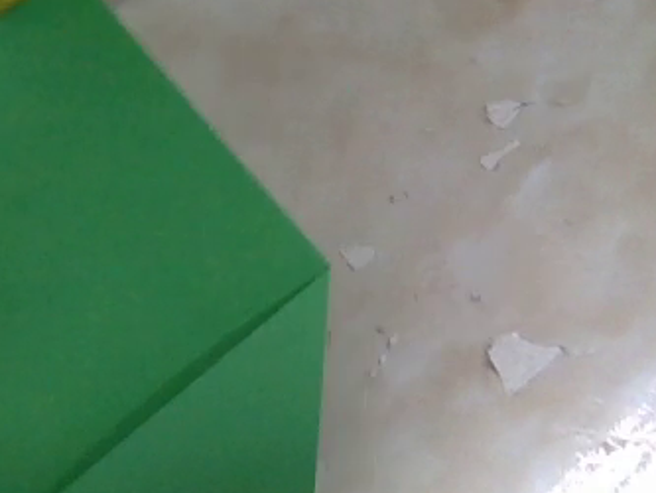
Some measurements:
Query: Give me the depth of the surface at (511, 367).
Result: 6.9 inches
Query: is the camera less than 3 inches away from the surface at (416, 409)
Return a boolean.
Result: false
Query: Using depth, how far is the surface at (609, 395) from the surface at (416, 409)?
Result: 1.7 inches
